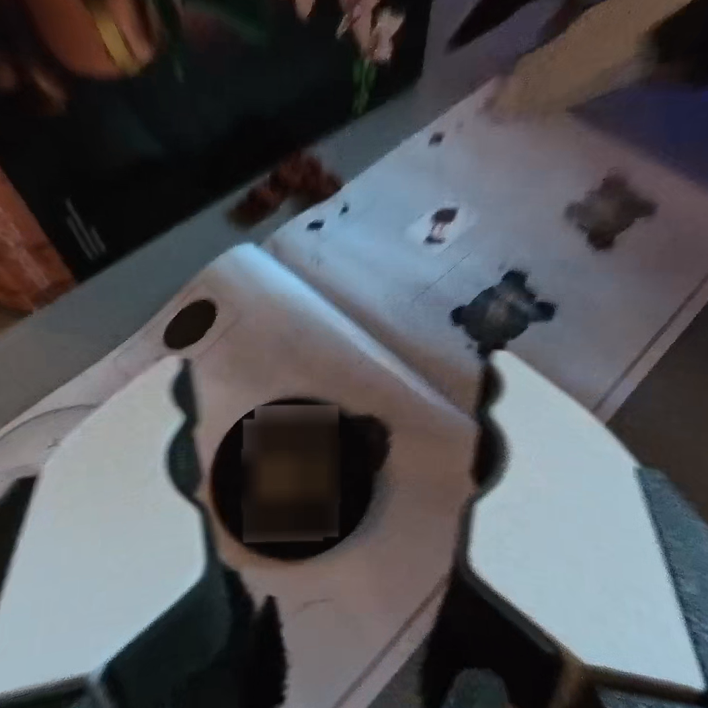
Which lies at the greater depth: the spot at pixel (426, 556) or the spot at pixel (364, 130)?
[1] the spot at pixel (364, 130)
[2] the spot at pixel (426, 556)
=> [1] the spot at pixel (364, 130)
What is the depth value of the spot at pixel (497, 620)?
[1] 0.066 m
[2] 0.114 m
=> [1] 0.066 m
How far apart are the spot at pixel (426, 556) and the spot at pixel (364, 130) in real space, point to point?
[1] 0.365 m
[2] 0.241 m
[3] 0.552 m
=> [2] 0.241 m
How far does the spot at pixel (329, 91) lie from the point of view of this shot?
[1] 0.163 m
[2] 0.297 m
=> [2] 0.297 m
